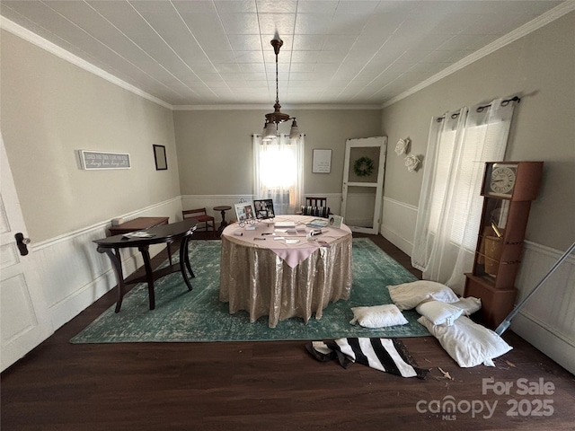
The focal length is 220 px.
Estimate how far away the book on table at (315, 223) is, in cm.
270.5
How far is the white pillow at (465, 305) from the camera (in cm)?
214.6
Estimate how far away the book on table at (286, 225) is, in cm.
264.6
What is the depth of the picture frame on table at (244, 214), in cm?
269.5
